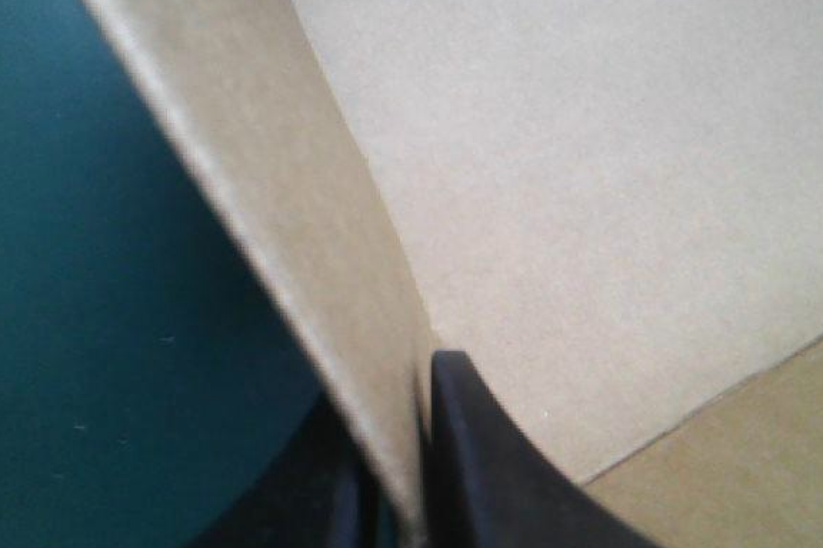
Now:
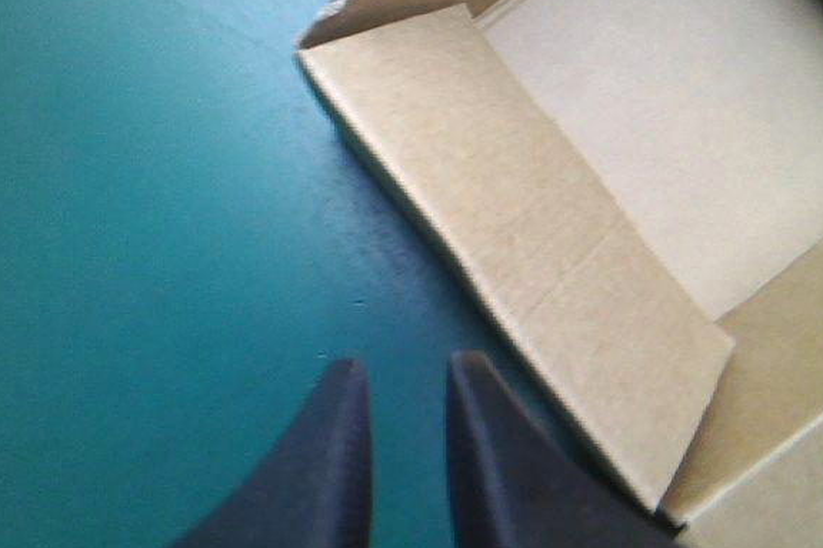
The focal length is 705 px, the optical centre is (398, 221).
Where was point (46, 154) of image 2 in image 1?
out of view
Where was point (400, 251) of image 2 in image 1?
hidden
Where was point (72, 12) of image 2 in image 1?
out of view
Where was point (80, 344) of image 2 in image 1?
out of view
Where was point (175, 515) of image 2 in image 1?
out of view
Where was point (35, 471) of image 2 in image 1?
out of view
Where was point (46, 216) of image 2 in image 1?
out of view
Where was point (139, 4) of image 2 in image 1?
out of view
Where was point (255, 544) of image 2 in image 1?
on the gripper
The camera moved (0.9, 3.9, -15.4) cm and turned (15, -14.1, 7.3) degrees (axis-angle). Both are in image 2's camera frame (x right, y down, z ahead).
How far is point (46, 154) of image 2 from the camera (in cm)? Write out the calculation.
Match in image 1: out of view, so can't triangulate
Estimated depth: about 32.9 cm
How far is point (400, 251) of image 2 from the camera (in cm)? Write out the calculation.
Match in image 1: hidden, so can't triangulate
Estimated depth: about 32.4 cm
